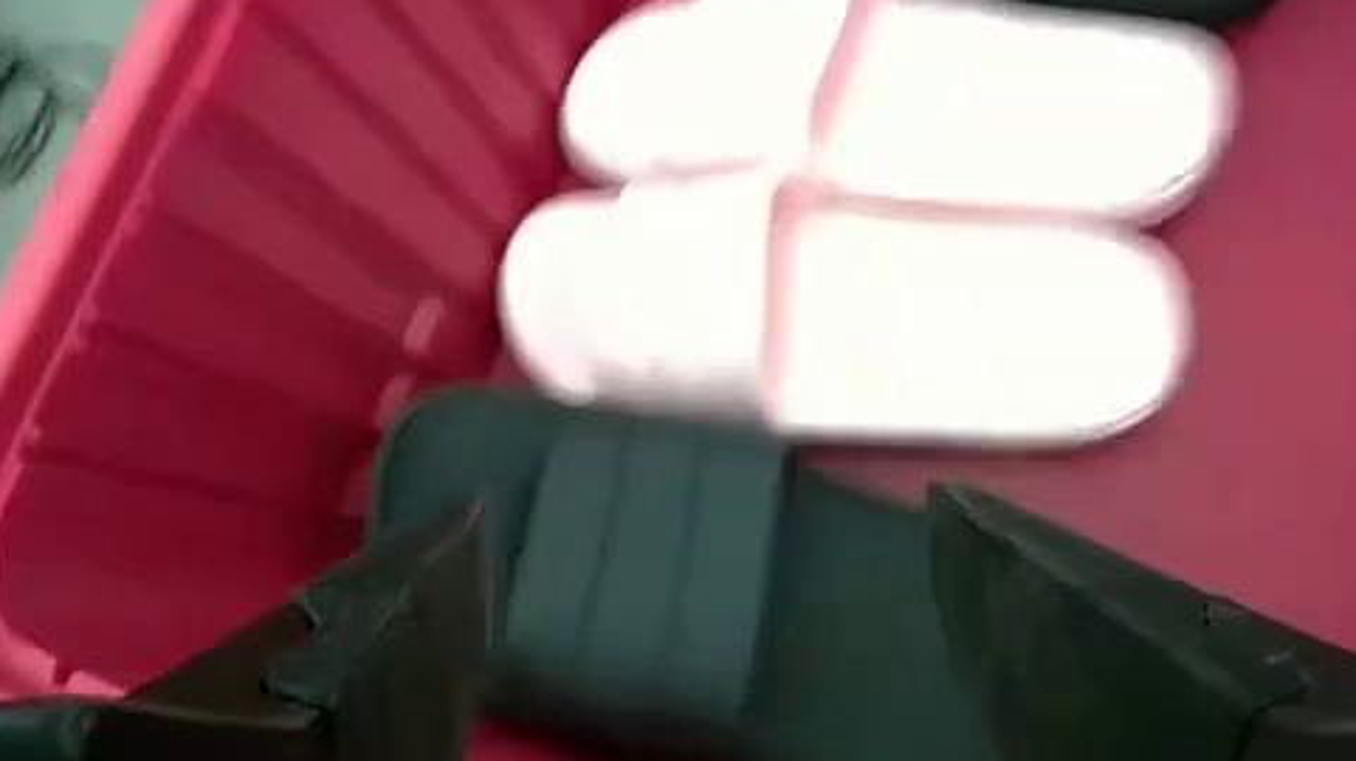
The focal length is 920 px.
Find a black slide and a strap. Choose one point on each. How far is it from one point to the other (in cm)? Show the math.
Black slide: at (717, 627), depth ~ 24.2 cm
Strap: at (641, 573), depth ~ 25.0 cm
Gap across the image ~ 2.4 cm
Depth gap = 25.0 - 24.2 = 0.8 cm
Straight-line distance = sqrt(gap across the image**2 + depth gap**2) = sqrt(2.4**2 + 0.8**2) = 2.5 cm
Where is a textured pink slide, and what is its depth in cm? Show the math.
Position in the image: (948, 94)
Edge pixels: (592, 53), (1232, 101)
Span in the image = sqrt((1232 - 592)**2 + (101 - 53)**2) = 642 px
Actual span ~ 24.3 cm
Depth = focal length * actual span / span in the image = 920 * 24.3 / 642 = 34.8 cm
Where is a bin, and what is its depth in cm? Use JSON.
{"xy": [241, 302], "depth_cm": 26.9}
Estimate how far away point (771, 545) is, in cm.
25.2
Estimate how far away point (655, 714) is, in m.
0.241
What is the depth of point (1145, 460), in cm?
31.1
